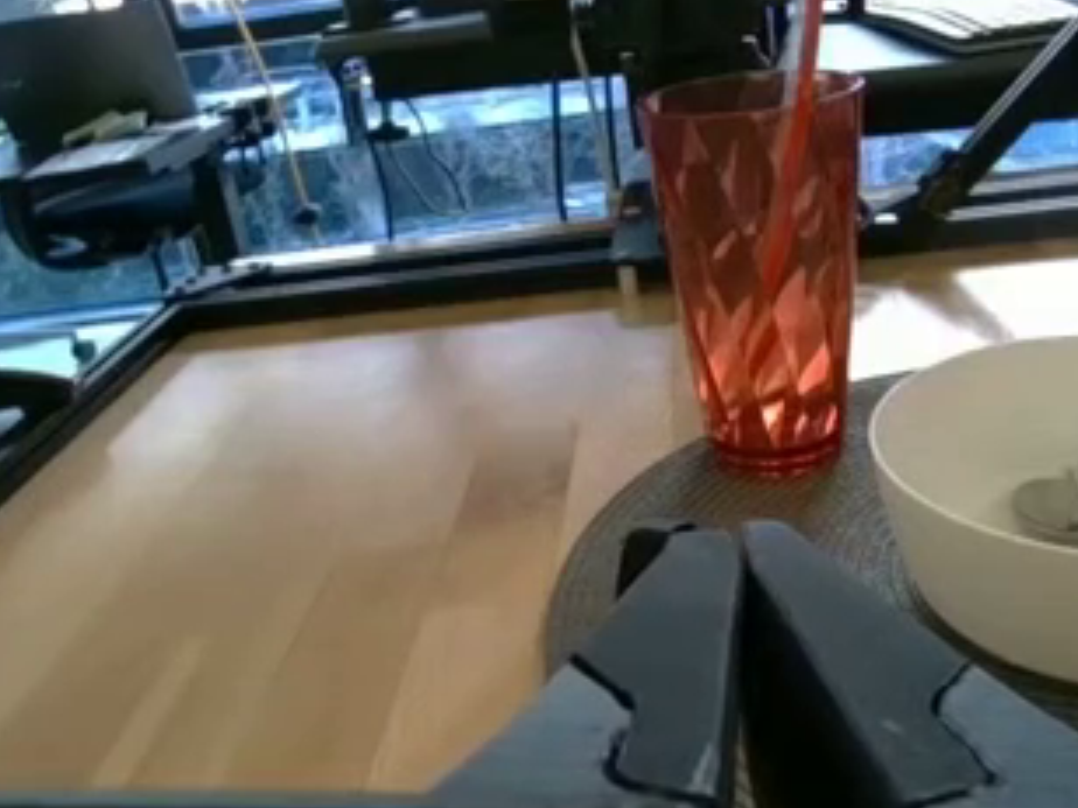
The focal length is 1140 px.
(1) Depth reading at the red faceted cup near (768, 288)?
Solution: About 0.446m
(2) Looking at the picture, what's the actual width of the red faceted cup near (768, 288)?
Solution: About 0.072m
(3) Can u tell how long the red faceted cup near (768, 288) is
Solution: About 0.169m
